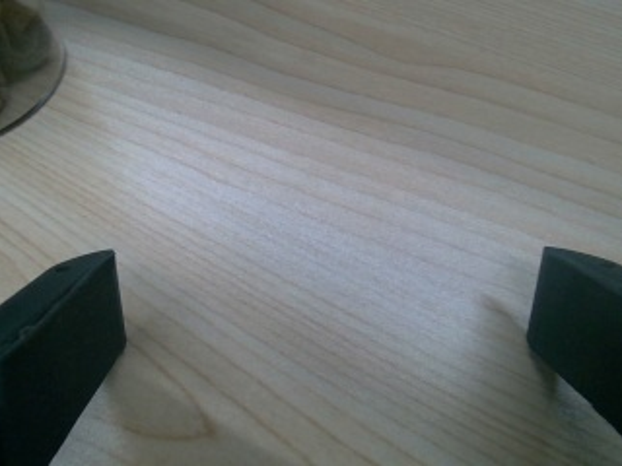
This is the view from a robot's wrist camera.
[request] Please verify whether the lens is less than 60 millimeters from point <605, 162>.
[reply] no
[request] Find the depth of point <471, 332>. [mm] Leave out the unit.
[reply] 83
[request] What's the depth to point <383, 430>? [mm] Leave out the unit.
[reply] 74
